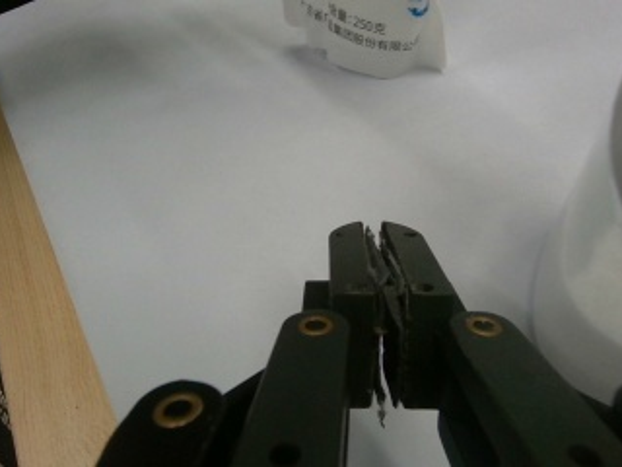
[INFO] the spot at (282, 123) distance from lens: 8 inches.
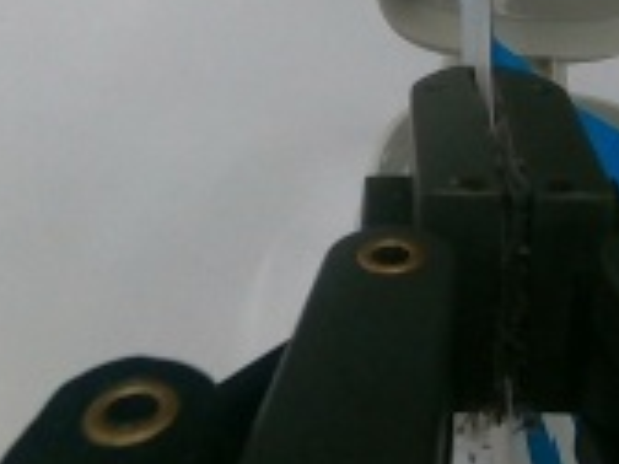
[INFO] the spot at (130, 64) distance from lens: 12 inches.
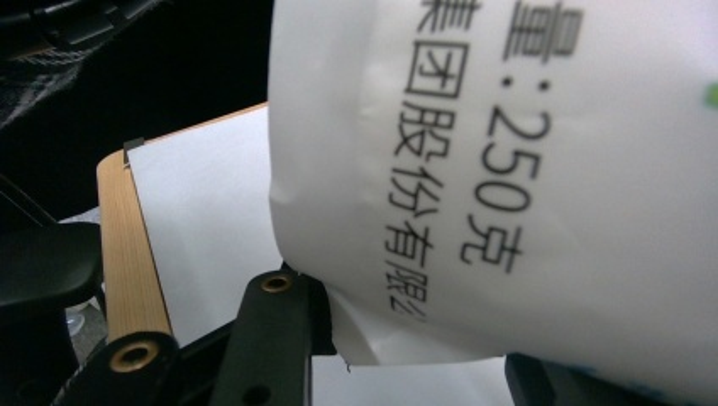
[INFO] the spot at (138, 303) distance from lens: 9 inches.
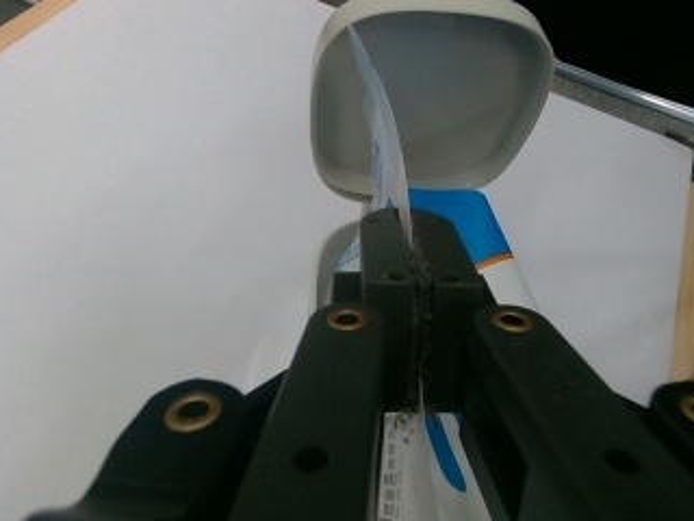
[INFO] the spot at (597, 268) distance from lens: 12 inches.
